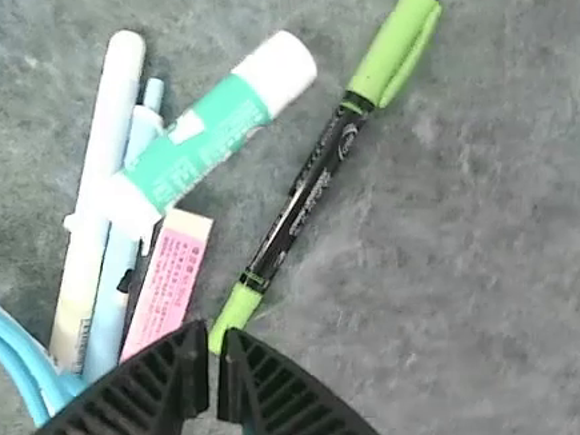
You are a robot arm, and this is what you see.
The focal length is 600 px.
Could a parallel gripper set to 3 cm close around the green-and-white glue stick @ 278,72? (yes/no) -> yes
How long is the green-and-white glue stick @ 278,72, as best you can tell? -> around 8.6 cm
